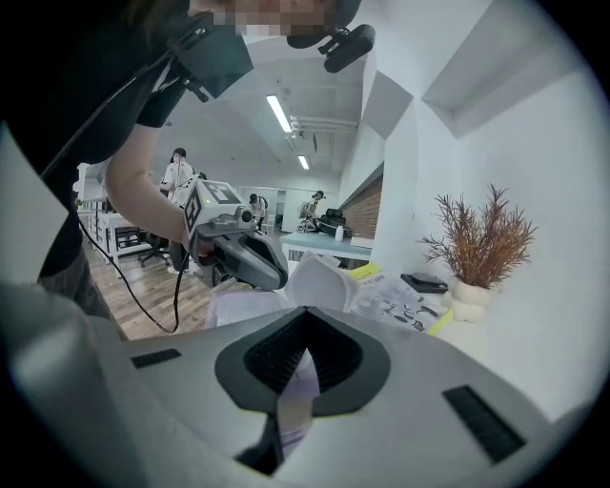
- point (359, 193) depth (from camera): 221cm
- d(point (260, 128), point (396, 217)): 407cm
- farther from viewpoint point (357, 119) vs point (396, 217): point (357, 119)
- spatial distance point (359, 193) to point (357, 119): 163cm
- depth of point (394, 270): 52cm
